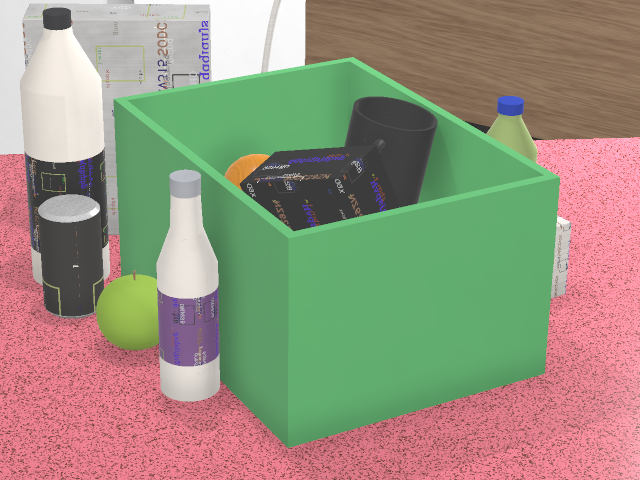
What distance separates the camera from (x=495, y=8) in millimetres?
4699

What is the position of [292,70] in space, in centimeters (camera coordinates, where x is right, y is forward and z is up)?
(-3.1, 189.3, 19.2)

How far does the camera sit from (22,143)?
3.664m

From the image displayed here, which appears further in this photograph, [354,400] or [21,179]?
[21,179]

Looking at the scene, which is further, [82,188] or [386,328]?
[82,188]

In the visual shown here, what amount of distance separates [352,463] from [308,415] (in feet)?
0.206

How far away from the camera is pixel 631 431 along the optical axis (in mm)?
1618

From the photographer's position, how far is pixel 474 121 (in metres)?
4.871

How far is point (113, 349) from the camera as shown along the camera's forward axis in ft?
5.751

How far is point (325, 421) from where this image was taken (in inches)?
62.76

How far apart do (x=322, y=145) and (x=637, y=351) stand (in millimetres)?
445

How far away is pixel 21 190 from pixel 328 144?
42.8 centimetres

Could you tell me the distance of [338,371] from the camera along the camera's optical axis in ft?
5.178

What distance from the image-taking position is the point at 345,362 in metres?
1.578

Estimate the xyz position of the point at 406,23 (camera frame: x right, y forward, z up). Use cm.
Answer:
(25.3, 488.1, 63.3)

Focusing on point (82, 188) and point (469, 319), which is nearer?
point (469, 319)

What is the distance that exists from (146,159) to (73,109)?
104mm
